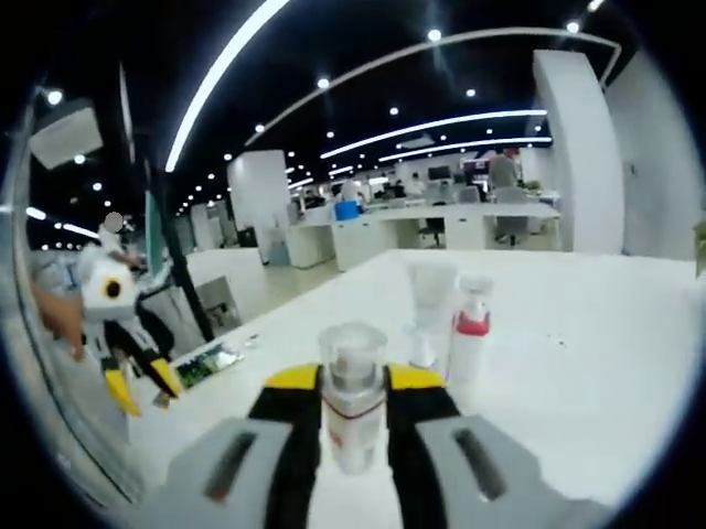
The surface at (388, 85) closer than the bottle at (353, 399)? No.
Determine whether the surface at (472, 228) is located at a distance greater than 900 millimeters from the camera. Yes.
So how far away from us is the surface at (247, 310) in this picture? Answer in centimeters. About 194.2 centimeters.
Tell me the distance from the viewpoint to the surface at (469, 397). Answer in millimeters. About 235 millimeters.
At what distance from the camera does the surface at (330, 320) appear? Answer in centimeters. About 53.8 centimeters.
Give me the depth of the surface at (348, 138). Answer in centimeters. About 499.9 centimeters.
